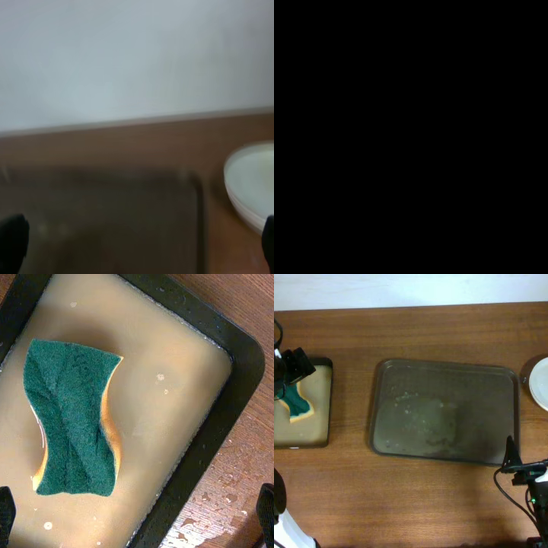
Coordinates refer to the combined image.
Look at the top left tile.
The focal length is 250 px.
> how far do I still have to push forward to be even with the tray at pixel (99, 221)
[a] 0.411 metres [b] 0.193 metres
b
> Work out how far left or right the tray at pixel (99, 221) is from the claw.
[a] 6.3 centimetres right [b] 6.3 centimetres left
b
